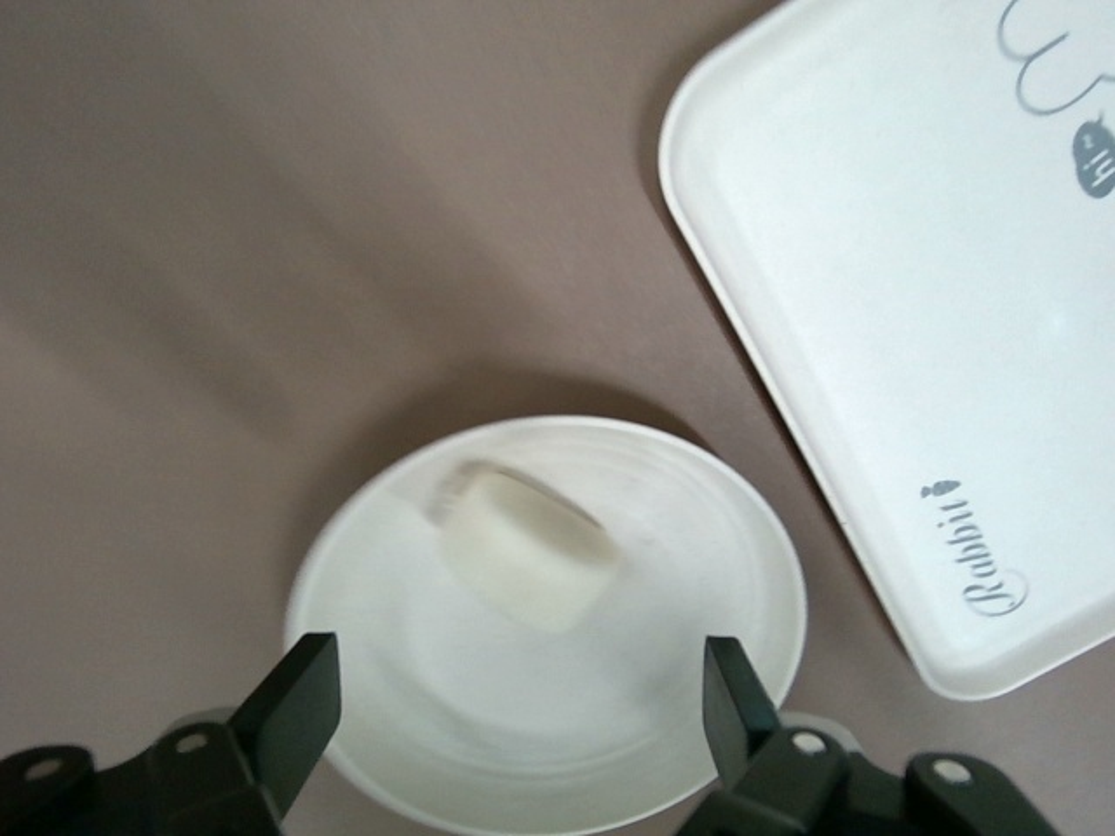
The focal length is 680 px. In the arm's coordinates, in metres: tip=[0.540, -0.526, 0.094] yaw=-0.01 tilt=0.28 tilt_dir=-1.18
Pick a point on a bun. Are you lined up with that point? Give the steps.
Bun: pixel (523, 549)
Where the gripper would land: (505, 507)
Offset right in the image: about 0.005 m
Offset up in the image: about -0.017 m
Image right, in the arm's axes = (cos(yaw), sin(yaw)) = (cos(-0.01), sin(-0.01)) = (1.000, -0.010)
Image up, in the arm's axes = (-sin(yaw), cos(yaw)) = (0.010, 1.000)
Move = offset right * image right + offset up * image up = 0.005 * (1.000, -0.010) + (-0.017) * (0.010, 1.000) = (0.005, -0.017) m
Target = tip + move = (0.540, -0.526) + (0.005, -0.017) = (0.545, -0.543) m
Length of the move = sqrt(0.005^2 + (-0.017)^2) = 0.018 m
Lined up (within 0.02 m)? 0.018 < 0.02, so yes
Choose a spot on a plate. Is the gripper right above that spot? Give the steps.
Plate: pixel (697, 594)
Where the gripper would land: (505, 507)
Offset right in the image: about 0.076 m
Offset up in the image: about -0.046 m
Image right, in the arm's axes = (cos(yaw), sin(yaw)) = (cos(-0.01), sin(-0.01)) = (1.000, -0.010)
Image up, in the arm's axes = (-sin(yaw), cos(yaw)) = (0.010, 1.000)
Move = offset right * image right + offset up * image up = 0.076 * (1.000, -0.010) + (-0.046) * (0.010, 1.000) = (0.076, -0.047) m
Target = tip + move = (0.540, -0.526) + (0.076, -0.047) = (0.616, -0.573) m
Length of the move = sqrt(0.076^2 + (-0.047)^2) = 0.089 m
Lined up (within 0.02 m)? 0.089 >= 0.02, so no
